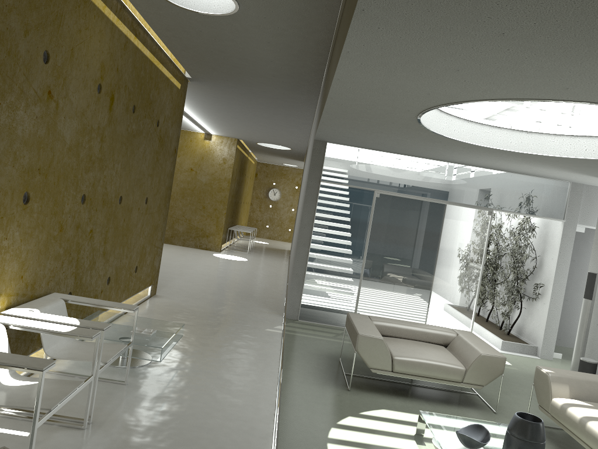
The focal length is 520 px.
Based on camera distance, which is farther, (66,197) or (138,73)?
(138,73)

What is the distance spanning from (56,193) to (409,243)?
510cm

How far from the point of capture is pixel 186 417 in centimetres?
389

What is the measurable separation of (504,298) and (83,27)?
731 cm

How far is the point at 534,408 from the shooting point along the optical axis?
542cm

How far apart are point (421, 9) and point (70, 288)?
384cm

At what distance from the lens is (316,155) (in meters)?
7.69

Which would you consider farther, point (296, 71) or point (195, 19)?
point (296, 71)

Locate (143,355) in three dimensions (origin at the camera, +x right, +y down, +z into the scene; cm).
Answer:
(-138, 116, 459)

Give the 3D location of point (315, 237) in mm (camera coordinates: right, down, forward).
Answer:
(240, 196, 7740)

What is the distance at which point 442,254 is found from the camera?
25.3 feet

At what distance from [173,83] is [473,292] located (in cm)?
527

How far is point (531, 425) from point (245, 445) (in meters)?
1.96

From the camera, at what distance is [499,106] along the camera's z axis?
200 inches

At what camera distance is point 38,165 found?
377 centimetres

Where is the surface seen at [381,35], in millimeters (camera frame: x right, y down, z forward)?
(451, -1038, 2845)

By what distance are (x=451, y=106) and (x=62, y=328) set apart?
4.19 m

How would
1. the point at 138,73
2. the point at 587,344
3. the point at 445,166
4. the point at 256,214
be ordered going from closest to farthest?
the point at 138,73
the point at 587,344
the point at 445,166
the point at 256,214

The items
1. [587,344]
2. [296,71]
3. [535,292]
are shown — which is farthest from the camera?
[535,292]

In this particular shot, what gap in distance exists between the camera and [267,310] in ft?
26.6

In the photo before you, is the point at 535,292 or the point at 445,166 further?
the point at 535,292

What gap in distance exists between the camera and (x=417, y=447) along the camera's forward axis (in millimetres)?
4024

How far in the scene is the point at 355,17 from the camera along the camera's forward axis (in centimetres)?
265
